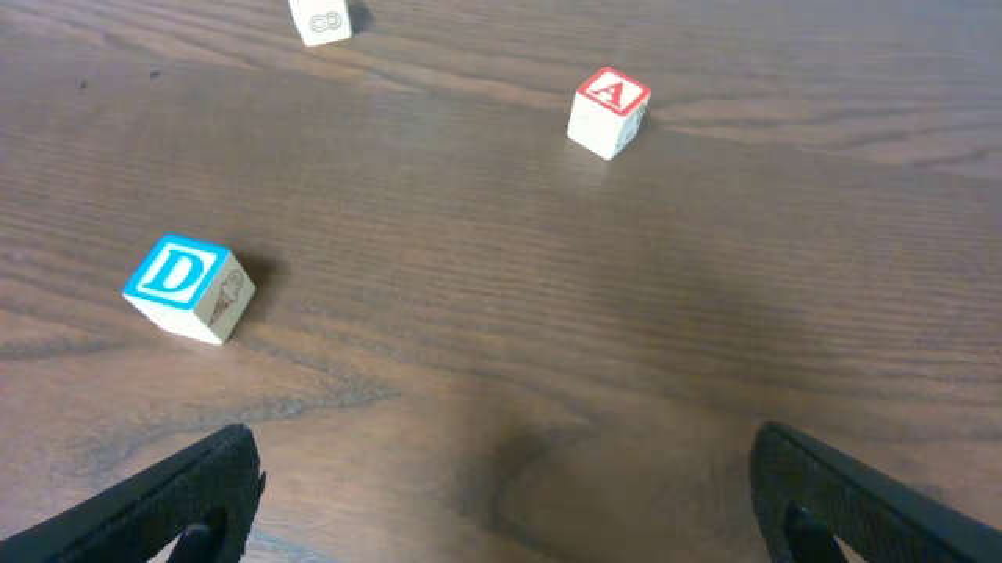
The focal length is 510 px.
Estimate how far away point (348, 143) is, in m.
0.276
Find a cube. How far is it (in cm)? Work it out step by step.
Position in the image: (190, 288)
Opposite edges: (166, 329), (215, 245)
Size in the image = √((215 − 166)² + (329 − 245)²) = 97 px
True size ≈ 3.9 cm
Depth = focal length × true size ÷ size in the image = 510 × 3.9 ÷ 97 = 20.5 cm
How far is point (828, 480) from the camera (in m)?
0.071
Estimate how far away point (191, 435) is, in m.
0.193
